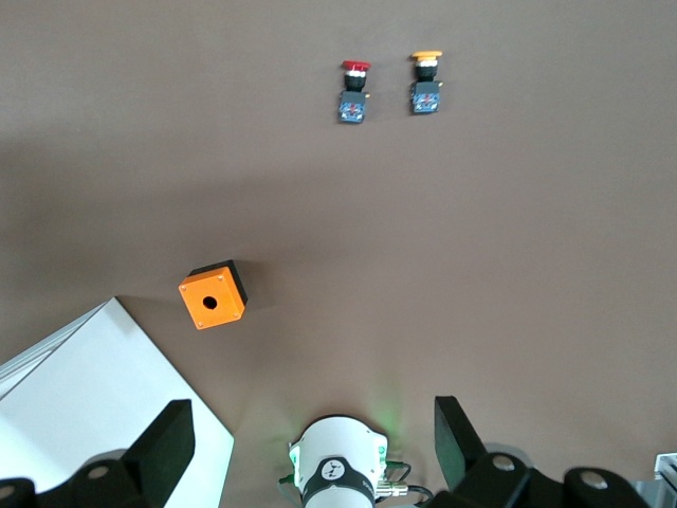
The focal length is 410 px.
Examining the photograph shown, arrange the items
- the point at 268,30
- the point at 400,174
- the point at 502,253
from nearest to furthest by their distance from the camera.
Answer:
the point at 268,30 → the point at 400,174 → the point at 502,253

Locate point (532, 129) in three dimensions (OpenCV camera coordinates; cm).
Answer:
(27.9, -18.4, 59.3)

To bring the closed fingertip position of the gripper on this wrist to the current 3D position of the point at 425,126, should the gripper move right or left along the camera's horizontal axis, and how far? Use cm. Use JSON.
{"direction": "right", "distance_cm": 13.3}

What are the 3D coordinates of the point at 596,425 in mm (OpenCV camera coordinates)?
(496, 331, 788)

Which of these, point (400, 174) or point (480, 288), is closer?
point (400, 174)

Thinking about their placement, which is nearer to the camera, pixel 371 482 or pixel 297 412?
pixel 371 482

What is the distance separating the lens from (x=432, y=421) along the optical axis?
30.59 inches

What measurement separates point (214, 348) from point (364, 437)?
317 millimetres

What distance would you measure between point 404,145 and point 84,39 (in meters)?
0.459

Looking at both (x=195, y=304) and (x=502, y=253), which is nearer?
(x=195, y=304)

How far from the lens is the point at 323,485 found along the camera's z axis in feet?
2.108

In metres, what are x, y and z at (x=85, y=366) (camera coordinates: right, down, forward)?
(-0.341, 0.148, 0.541)

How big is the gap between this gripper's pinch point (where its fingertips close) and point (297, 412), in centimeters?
64.8

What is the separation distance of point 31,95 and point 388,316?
62.3 centimetres

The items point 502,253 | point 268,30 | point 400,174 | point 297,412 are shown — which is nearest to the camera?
point 268,30

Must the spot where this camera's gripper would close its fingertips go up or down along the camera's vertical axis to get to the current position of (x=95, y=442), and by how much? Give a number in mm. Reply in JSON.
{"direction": "down", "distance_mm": 170}

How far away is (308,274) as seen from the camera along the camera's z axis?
0.668m

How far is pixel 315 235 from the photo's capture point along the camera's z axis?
25.38 inches

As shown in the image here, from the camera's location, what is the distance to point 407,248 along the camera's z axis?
65.4 centimetres

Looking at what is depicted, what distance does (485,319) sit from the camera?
0.701 m

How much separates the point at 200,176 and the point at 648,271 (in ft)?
2.427

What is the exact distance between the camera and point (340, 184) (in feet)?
2.026

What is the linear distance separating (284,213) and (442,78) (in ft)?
0.981

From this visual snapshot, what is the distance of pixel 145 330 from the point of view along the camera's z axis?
0.698m

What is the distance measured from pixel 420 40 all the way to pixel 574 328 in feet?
1.772

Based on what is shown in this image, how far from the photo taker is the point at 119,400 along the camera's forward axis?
565mm

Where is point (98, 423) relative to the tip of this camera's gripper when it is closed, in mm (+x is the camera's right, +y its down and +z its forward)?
(-297, 154, 352)
